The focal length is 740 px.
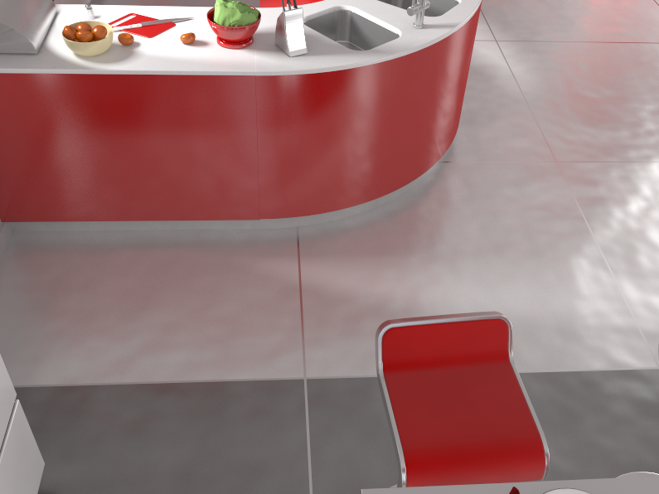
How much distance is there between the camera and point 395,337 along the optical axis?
2.06 m

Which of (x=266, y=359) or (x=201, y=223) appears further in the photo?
(x=201, y=223)

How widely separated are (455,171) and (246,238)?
1264 millimetres

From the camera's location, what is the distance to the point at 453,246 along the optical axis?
3609 millimetres

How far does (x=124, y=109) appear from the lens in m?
3.11

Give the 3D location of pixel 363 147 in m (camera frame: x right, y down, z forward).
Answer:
(0.16, -0.46, 3.44)

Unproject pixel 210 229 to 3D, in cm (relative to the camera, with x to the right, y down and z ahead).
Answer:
(-59, -9, 363)

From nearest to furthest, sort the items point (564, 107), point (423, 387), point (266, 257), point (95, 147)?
point (423, 387), point (95, 147), point (266, 257), point (564, 107)

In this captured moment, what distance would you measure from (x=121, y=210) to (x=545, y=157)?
93.1 inches

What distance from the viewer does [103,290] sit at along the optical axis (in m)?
3.29

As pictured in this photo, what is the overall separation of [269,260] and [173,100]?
86 cm

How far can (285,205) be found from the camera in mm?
3517

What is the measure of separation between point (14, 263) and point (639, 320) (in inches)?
112

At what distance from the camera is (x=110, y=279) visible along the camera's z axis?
11.0 feet

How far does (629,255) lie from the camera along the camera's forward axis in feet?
11.9

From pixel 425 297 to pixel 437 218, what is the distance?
1.92 ft

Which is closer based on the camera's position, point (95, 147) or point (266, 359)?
point (266, 359)

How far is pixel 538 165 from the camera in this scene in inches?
164

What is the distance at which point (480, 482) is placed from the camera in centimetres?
190

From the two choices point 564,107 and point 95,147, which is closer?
point 95,147

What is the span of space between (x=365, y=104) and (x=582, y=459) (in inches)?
68.1

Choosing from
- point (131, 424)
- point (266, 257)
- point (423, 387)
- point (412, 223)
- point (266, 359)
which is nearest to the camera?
point (423, 387)

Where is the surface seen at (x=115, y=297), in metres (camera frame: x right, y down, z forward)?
(-0.94, 0.23, 3.26)
